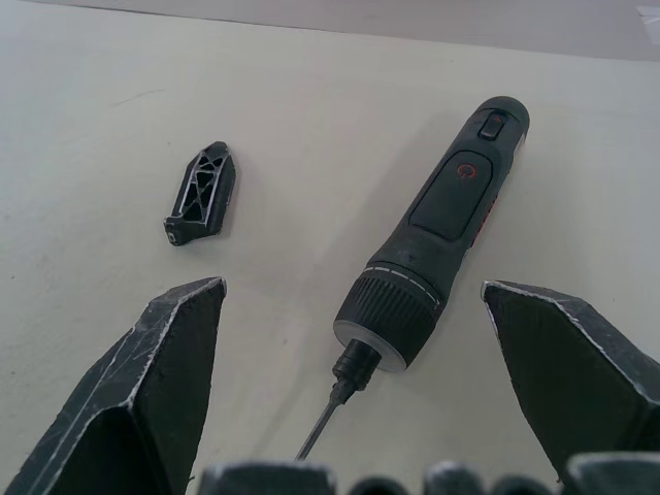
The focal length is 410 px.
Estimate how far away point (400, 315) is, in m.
0.138
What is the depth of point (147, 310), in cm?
7.4
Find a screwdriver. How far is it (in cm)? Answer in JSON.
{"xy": [393, 306], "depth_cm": 13.9}
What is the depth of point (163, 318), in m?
0.072
